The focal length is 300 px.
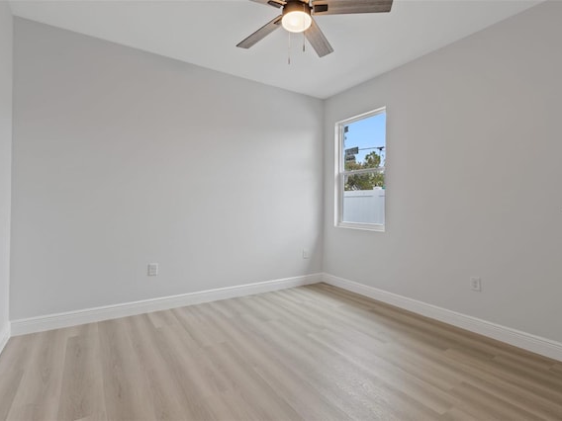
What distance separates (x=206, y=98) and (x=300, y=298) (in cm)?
262

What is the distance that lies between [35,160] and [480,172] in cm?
392

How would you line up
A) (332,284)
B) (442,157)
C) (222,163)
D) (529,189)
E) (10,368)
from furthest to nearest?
(332,284) > (222,163) > (442,157) > (529,189) > (10,368)

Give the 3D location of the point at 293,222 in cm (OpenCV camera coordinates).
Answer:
(17, 17, 414)

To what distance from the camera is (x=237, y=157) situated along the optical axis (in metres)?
3.66

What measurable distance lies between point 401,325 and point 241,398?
68.7 inches

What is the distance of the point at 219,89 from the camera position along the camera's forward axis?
353 cm

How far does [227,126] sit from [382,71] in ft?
6.34

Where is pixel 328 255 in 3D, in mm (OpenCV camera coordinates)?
(697, 656, 4339)

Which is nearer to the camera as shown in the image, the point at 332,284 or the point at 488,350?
the point at 488,350

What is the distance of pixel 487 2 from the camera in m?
2.31

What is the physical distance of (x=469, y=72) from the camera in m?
2.74

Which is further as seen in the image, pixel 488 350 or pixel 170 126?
pixel 170 126

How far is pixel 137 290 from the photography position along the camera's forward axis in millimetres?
3043

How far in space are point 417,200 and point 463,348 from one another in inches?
57.4

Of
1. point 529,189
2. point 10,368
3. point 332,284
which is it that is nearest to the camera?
point 10,368

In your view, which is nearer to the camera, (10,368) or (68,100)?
(10,368)

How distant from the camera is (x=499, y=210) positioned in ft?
8.36

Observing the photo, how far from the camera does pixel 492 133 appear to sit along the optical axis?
2.59 m

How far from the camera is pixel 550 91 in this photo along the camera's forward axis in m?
2.27

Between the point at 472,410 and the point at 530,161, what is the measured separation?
190 cm

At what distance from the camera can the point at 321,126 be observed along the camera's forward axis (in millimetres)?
4436

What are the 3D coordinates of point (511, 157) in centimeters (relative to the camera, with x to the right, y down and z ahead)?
(191, -44, 248)
